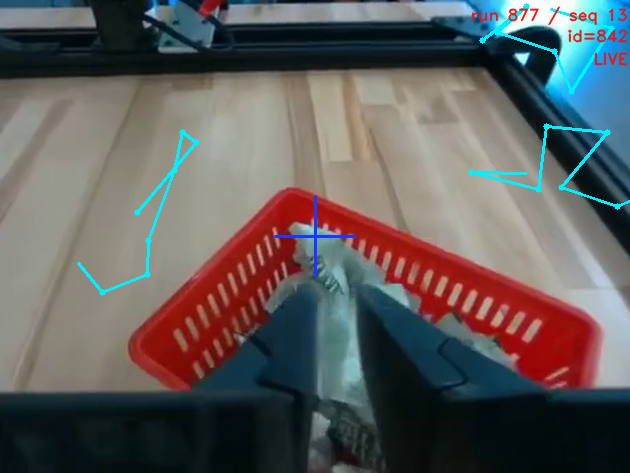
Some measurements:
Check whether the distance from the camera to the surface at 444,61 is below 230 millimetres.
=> No.
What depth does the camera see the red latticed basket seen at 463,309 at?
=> Roughly 215 millimetres.
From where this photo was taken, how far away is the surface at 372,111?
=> Roughly 384 millimetres.
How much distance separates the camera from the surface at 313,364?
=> Roughly 73 millimetres.
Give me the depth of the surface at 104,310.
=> Roughly 234 millimetres.
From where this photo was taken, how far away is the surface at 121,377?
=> Roughly 208 millimetres.
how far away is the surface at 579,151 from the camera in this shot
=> Roughly 321 millimetres.
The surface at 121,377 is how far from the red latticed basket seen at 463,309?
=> Roughly 173 millimetres.
